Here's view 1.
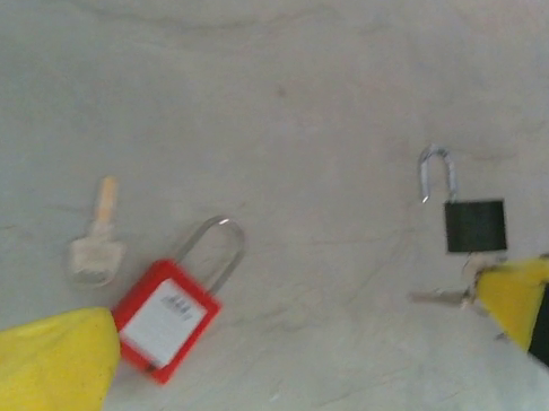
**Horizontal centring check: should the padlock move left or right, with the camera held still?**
right

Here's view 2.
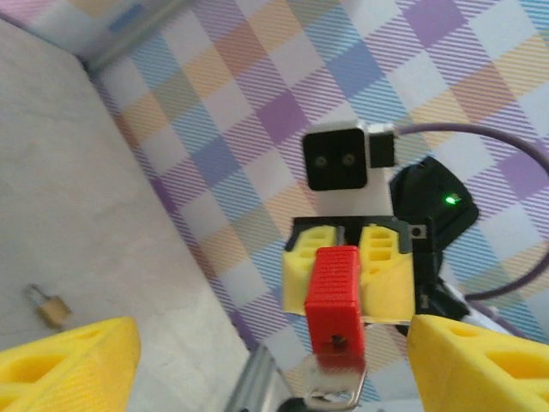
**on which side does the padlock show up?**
left

